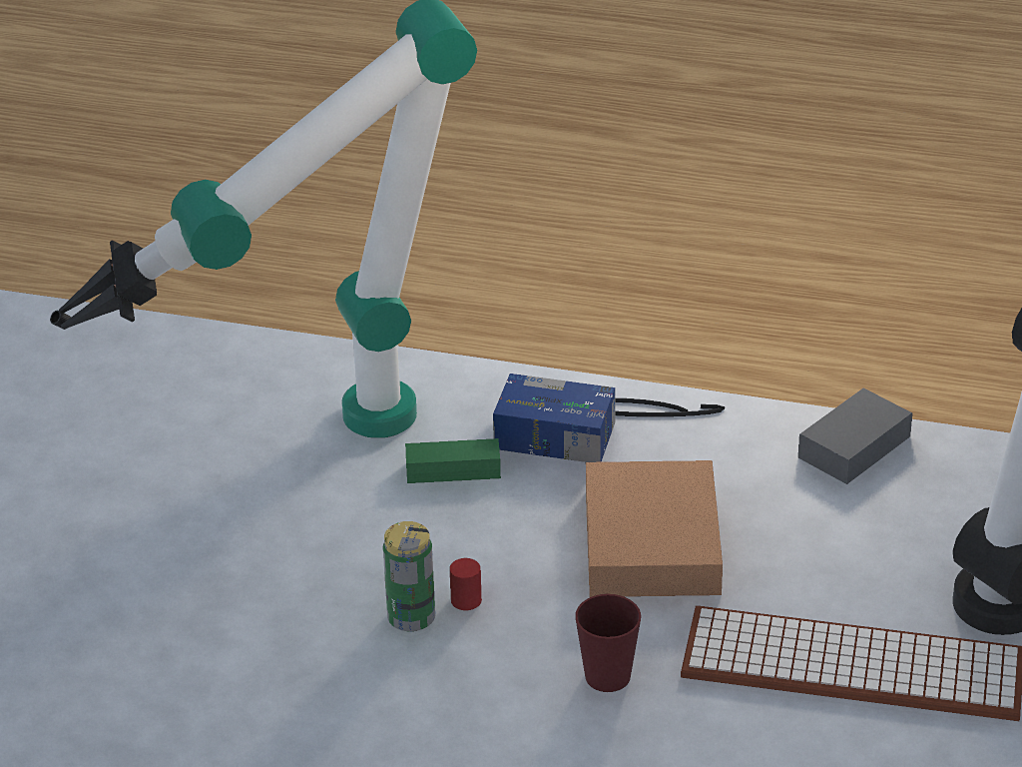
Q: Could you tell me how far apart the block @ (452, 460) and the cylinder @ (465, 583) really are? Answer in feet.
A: 0.9 feet
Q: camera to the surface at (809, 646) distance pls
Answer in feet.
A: 10.8 feet
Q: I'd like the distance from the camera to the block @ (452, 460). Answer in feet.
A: 11.8 feet
